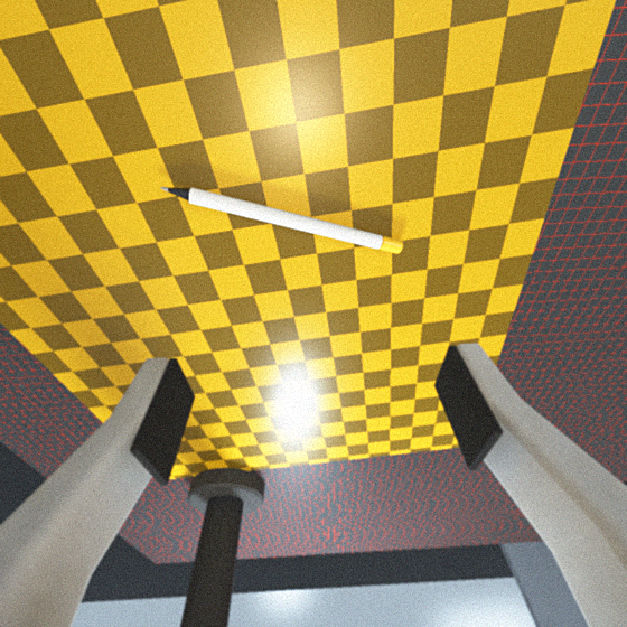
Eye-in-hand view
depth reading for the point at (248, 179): 0.158 metres
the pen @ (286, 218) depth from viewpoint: 0.164 metres
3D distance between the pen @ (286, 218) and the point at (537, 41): 0.135 metres
